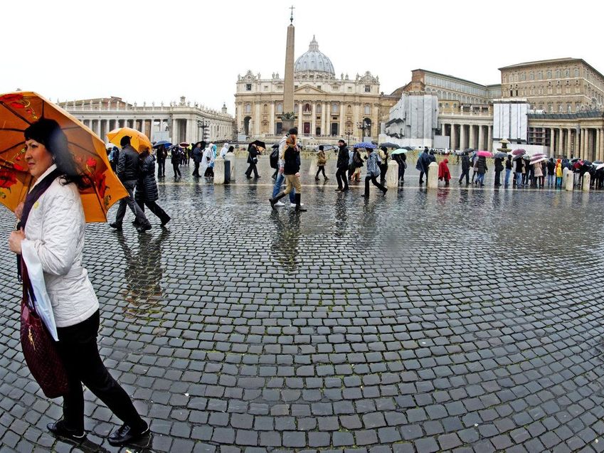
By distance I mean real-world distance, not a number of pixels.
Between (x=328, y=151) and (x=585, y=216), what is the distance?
150 feet

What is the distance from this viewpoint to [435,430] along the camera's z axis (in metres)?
3.17

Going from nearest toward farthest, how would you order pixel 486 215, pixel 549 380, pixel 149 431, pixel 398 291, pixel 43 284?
pixel 43 284 → pixel 149 431 → pixel 549 380 → pixel 398 291 → pixel 486 215

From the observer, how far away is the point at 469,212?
12.7 meters

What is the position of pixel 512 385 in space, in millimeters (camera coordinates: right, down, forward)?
(1467, 1107, 3764)

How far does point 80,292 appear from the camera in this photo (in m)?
2.79

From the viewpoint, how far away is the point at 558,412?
344 cm

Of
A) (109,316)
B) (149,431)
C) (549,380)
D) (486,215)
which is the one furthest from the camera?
(486,215)

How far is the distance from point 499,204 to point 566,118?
5850 centimetres

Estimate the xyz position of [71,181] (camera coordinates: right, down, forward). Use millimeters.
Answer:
(-1193, -232, 2709)

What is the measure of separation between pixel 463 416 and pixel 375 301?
213 cm

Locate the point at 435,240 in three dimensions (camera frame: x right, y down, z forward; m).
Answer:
(2.19, 0.23, 8.79)

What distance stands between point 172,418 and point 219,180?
629 inches

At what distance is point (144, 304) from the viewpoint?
5.18 m

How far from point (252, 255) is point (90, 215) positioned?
4.35 metres

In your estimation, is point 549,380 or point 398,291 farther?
point 398,291

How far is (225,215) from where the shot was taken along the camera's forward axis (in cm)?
1104

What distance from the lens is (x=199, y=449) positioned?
2927 millimetres

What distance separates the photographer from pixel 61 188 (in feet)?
8.77

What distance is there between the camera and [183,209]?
12020 millimetres

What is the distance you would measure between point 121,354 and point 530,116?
7542 cm

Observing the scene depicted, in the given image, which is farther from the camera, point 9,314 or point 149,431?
point 9,314

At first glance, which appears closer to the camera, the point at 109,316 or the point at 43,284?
the point at 43,284
